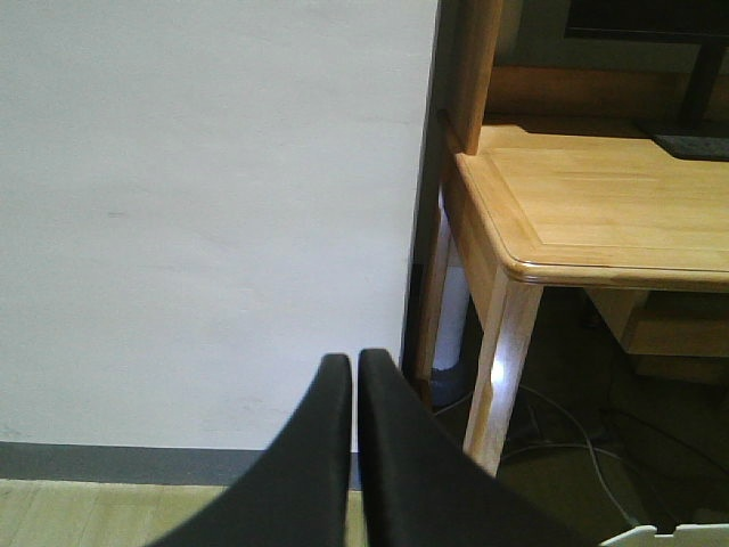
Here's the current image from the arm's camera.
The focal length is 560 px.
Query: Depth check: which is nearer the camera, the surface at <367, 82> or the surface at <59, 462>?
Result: The nearer one is the surface at <367, 82>.
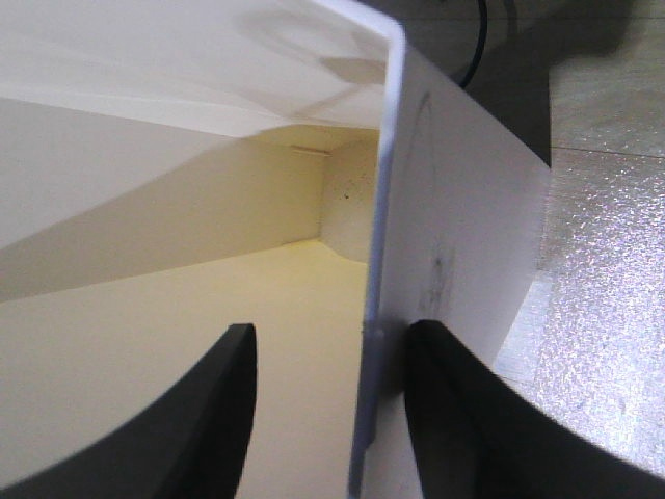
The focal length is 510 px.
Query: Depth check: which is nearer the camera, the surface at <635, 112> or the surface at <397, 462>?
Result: The nearer one is the surface at <397, 462>.
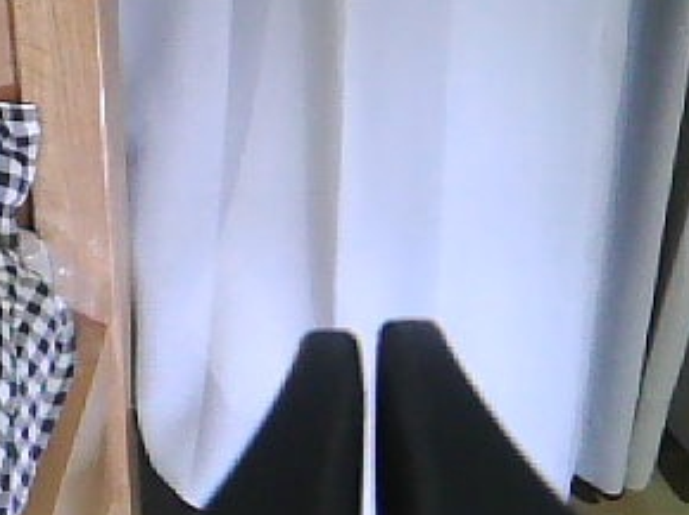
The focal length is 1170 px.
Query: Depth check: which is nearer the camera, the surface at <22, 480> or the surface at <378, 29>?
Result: The nearer one is the surface at <22, 480>.
